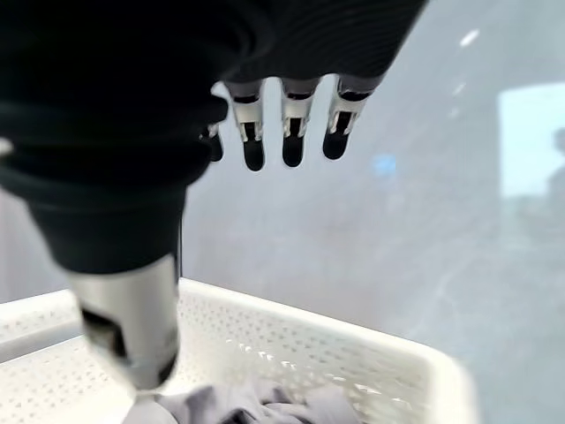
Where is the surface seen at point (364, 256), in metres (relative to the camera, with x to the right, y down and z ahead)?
(0.154, 0.050, 0.451)

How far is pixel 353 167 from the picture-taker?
0.461 meters

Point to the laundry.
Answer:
[257, 409]

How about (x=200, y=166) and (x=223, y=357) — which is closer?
(x=200, y=166)

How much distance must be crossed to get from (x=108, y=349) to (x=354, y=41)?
0.124 m

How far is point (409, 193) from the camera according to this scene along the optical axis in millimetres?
424

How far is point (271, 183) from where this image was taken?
1.746 feet

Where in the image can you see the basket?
[371,354]

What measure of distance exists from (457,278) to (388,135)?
0.764 feet

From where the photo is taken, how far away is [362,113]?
45.6cm

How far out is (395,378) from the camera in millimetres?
262

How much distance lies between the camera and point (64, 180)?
0.150 ft

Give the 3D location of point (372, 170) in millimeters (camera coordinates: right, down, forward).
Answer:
(166, -87, 448)

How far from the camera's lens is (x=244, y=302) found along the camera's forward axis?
35.6 cm

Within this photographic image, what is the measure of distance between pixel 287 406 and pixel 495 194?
14.75 inches

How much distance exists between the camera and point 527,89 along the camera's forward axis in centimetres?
36.3

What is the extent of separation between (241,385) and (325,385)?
0.100 metres

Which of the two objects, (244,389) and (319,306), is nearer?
(244,389)
